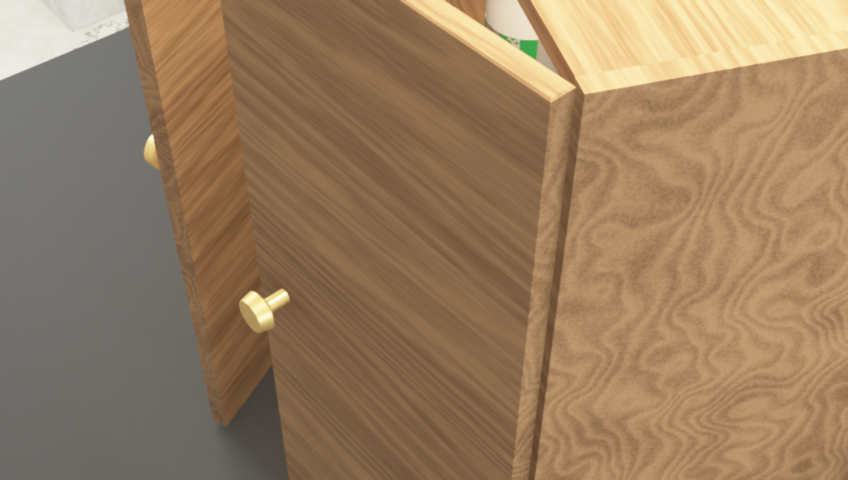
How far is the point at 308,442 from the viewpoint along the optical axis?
0.886 m

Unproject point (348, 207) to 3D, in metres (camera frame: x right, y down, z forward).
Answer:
(-0.041, -0.017, 0.636)

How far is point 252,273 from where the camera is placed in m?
0.999

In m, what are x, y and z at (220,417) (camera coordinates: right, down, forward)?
(-0.180, 0.157, 1.046)

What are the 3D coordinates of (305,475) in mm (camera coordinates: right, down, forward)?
(-93, 185, 932)

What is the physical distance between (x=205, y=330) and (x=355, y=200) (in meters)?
0.373

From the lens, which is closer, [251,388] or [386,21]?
[386,21]

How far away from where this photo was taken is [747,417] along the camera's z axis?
66.4 cm

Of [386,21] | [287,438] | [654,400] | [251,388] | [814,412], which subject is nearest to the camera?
[386,21]

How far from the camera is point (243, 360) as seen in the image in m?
1.039

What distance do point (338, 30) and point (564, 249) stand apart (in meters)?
0.148

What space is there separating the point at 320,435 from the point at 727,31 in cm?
47.9

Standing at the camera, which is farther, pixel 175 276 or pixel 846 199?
pixel 175 276

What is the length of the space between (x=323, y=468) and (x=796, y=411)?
1.200 ft

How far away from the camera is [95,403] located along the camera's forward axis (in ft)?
3.526

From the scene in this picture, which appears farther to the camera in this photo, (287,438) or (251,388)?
(251,388)

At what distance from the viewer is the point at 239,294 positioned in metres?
0.989

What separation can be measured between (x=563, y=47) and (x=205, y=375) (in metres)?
0.615

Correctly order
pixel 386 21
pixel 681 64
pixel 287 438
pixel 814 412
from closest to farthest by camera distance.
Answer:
pixel 681 64, pixel 386 21, pixel 814 412, pixel 287 438

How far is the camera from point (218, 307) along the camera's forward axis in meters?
0.961

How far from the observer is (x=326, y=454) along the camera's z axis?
2.843 feet

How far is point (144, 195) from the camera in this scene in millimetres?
1263

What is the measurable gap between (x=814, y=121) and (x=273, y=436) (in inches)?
26.16
